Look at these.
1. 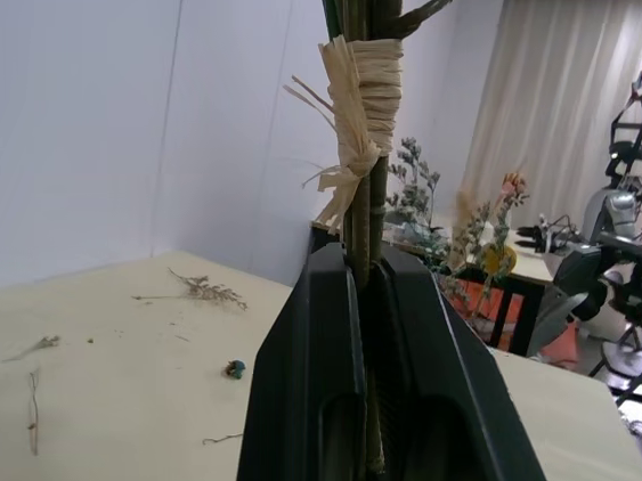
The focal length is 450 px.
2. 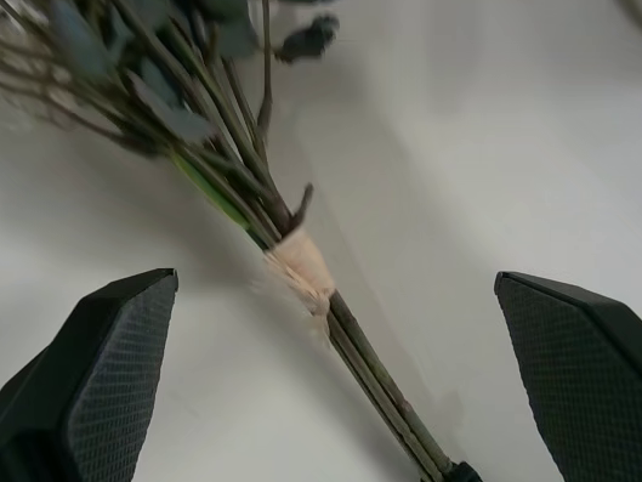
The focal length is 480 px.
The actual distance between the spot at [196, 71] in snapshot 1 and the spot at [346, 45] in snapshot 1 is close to 0.798 m.
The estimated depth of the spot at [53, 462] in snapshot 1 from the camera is 0.328 m.
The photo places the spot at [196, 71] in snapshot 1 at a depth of 0.792 m.
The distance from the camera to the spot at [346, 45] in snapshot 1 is 0.075 m.
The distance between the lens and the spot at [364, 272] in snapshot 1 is 0.082 m.
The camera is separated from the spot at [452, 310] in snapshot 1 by 0.071 m.
